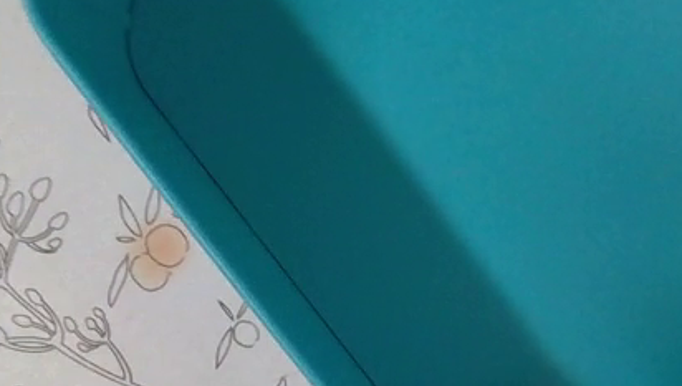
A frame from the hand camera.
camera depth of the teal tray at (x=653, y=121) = 18 centimetres.
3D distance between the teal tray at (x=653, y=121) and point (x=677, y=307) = 5 centimetres.
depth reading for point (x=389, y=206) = 18 centimetres.
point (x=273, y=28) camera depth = 18 centimetres.
